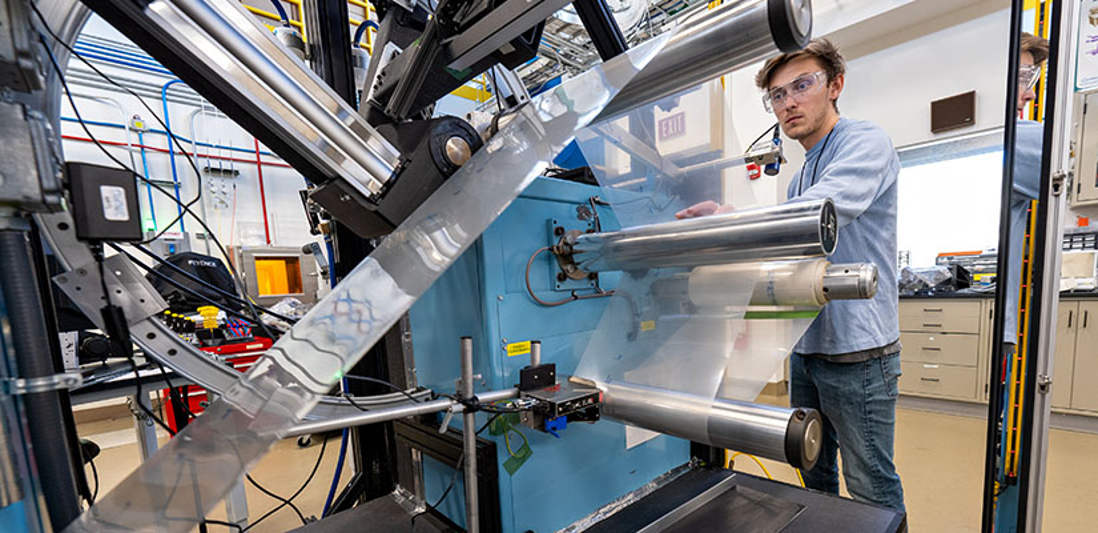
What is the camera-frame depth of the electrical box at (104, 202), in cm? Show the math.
Edge pixels: (102, 165), (102, 242)
Actual span across the view: about 9.3 cm
Apparent span = 242 - 165 = 77 px
Focal length: about 410 px
Depth = focal length * actual span / apparent span = 410 * 9.3 / 77 = 49.5 cm
